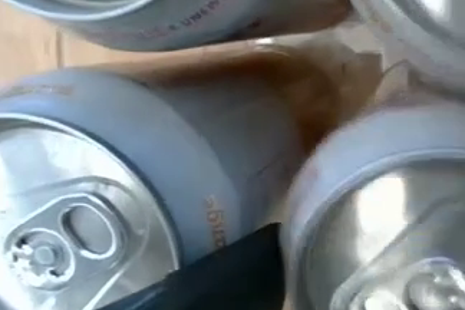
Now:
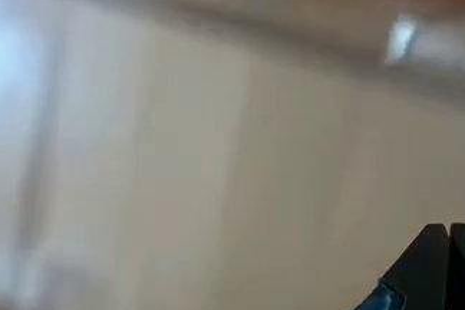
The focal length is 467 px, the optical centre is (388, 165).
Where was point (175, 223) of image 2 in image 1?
out of view
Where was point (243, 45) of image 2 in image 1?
hidden
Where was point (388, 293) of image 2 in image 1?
on the gripper
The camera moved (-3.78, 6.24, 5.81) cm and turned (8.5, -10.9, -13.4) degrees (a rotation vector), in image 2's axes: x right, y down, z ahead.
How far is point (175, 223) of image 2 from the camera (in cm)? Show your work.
Same point in image 1: out of view, so can't triangulate
Depth ≈ 20.0 cm
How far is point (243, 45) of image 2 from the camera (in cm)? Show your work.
Same point in image 1: hidden, so can't triangulate
Depth ≈ 18.0 cm
